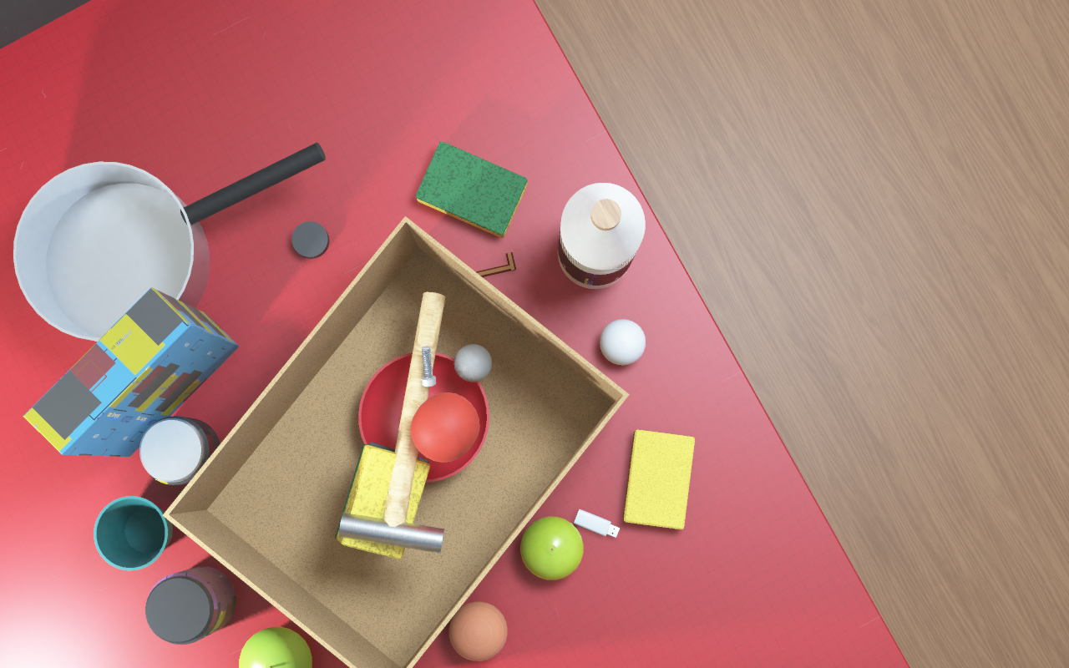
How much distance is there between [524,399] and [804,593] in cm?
39.4

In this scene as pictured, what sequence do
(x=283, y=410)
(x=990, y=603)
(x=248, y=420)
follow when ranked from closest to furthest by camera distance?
1. (x=248, y=420)
2. (x=283, y=410)
3. (x=990, y=603)

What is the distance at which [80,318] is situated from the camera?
2.07m

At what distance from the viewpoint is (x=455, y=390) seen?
205.5cm

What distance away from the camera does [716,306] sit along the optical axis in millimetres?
2827

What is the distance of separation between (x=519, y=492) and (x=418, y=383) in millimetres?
213

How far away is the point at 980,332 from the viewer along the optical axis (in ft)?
9.27

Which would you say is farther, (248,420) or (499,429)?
(499,429)

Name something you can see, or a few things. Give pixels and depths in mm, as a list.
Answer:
- cap (310, 240): 2063 mm
- plug (595, 523): 2046 mm

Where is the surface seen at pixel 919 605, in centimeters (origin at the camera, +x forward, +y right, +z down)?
(279.1, 60.7, 42.8)

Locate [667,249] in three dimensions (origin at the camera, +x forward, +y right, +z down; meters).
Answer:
(2.080, 0.156, -0.099)

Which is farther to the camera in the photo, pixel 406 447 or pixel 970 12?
pixel 970 12

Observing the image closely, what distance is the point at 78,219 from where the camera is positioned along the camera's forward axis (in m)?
2.08

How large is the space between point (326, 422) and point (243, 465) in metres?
0.11

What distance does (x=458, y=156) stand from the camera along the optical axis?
6.743 ft

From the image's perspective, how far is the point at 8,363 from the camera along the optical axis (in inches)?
81.42

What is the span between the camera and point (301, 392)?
2.06 m

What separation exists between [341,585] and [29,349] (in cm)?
45.8
